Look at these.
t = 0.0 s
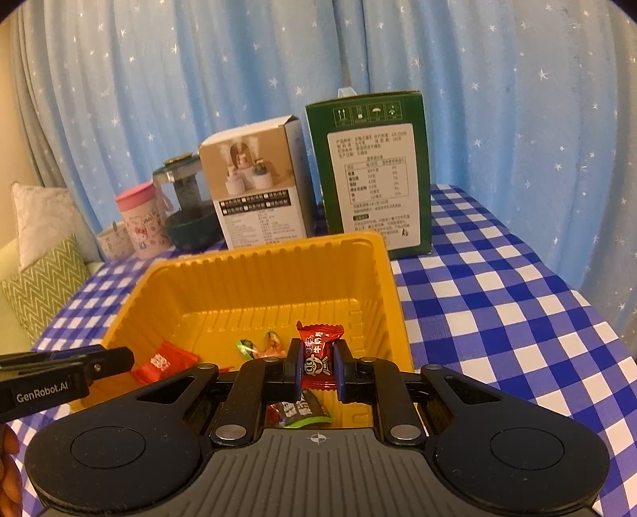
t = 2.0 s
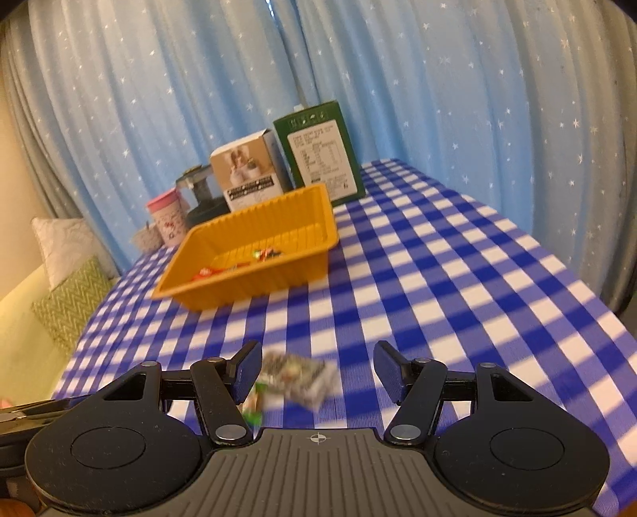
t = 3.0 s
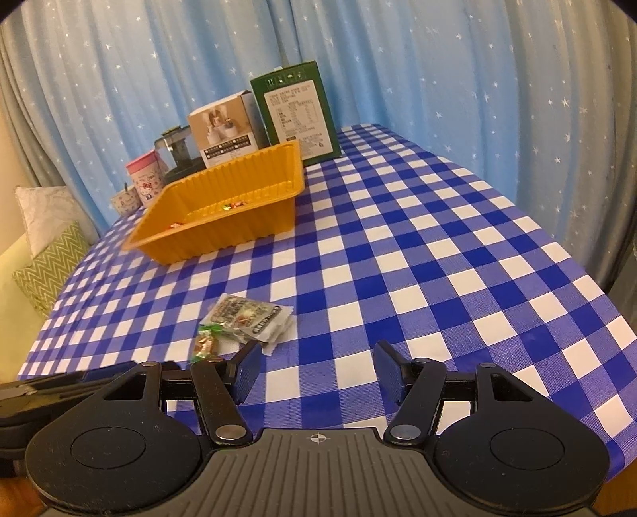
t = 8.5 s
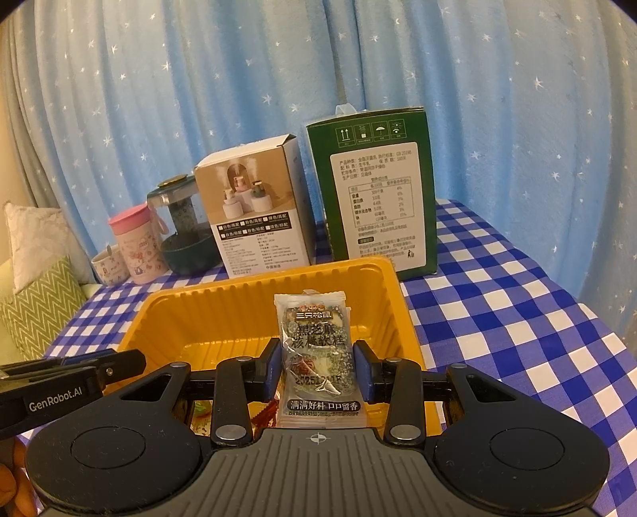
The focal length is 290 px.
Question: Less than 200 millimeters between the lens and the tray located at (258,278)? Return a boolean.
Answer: false

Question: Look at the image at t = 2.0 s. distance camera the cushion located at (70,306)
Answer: 953 millimeters

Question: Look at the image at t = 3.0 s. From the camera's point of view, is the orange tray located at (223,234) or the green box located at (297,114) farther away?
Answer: the green box

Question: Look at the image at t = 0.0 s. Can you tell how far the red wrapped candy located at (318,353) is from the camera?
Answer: 133 millimeters

